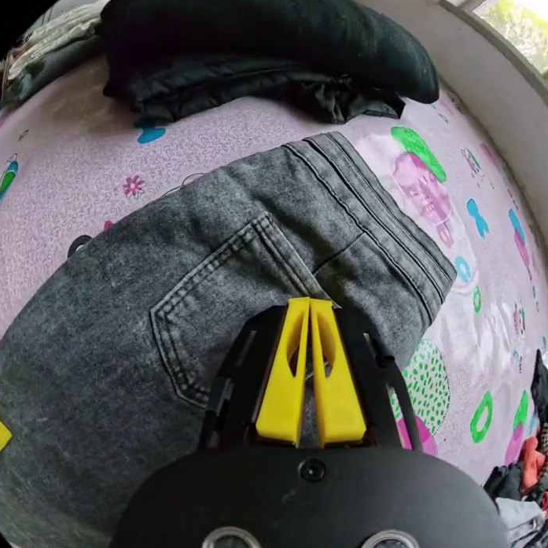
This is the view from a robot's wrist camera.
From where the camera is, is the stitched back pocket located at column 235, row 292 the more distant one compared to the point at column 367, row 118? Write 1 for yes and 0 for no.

0

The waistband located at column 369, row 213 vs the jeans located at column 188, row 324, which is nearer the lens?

jeans

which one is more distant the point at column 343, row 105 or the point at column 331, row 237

point at column 343, row 105

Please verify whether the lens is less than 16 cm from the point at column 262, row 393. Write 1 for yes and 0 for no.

1

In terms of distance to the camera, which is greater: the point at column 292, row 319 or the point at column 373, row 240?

point at column 373, row 240

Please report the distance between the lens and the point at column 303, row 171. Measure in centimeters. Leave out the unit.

17.2

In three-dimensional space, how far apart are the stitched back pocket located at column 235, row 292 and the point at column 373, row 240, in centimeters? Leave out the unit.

11.6

